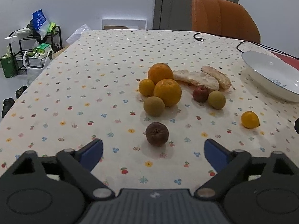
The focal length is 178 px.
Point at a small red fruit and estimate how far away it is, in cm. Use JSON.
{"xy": [200, 94], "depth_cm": 26.7}
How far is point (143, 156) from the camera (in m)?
0.185
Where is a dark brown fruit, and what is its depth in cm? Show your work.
Pixel: (157, 133)
Edge pixels: (148, 125), (165, 142)
Span in pixels = √((165 − 148)² + (142 − 125)²) = 24 px
Real span ≈ 2.7 cm
Distance from the camera = focal length × real span ÷ span in pixels = 178 × 2.7 ÷ 24 = 20.0 cm
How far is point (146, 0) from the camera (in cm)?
159.2
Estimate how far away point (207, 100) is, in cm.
27.9
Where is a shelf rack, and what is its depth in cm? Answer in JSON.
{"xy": [13, 54], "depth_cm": 153.8}
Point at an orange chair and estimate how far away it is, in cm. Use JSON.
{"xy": [224, 20], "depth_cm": 79.9}
